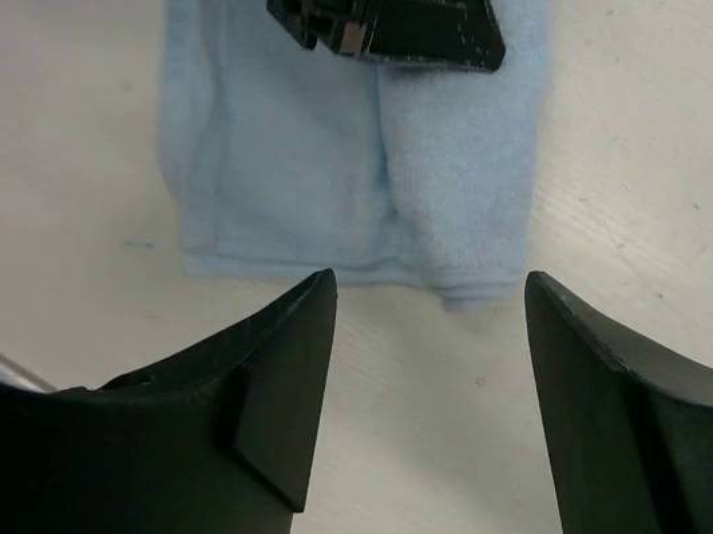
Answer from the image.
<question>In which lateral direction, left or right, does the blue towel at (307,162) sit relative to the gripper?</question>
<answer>left</answer>
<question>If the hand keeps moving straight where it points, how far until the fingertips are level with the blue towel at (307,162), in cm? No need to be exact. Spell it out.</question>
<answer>eleven centimetres</answer>
